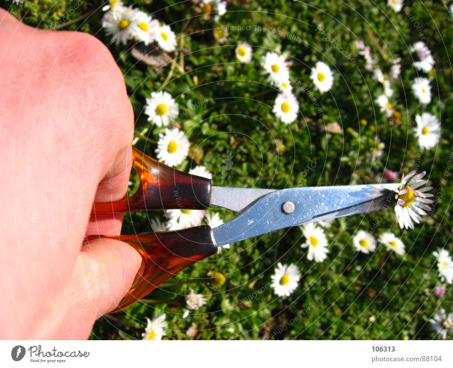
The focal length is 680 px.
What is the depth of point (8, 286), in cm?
20.4
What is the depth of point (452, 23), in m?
0.42
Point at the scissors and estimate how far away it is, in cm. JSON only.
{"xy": [236, 229], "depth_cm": 26.6}
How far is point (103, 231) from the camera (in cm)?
27.4
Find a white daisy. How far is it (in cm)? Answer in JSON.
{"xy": [411, 199], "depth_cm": 28.8}
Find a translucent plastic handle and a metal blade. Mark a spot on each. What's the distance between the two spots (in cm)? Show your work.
Translucent plastic handle: at (165, 257), depth ≈ 26.3 cm
Metal blade: at (304, 209), depth ≈ 27.0 cm
Difference across the image ≈ 5.7 cm
Depth difference = 27.0 − 26.3 = 0.7 cm
Distance = √(difference across the image² + depth difference²) = √(5.7² + 0.7²) = 5.7 cm
